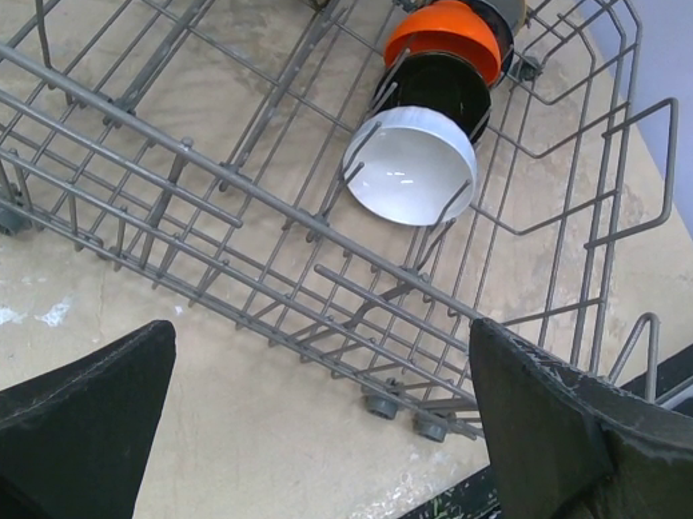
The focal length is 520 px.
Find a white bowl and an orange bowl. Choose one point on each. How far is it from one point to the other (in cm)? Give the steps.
White bowl: at (418, 159), depth ~ 46.1 cm
Orange bowl: at (445, 26), depth ~ 46.0 cm
Difference across the image ~ 12.1 cm
Depth difference = 46.1 - 46.0 = 0.1 cm
Distance = sqrt(difference across the image**2 + depth difference**2) = sqrt(12.1**2 + 0.1**2) = 12.1 cm
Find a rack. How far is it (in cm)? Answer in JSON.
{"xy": [223, 242], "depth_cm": 44.3}
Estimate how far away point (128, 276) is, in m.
0.41
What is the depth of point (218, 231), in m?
0.45
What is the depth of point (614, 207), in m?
0.45
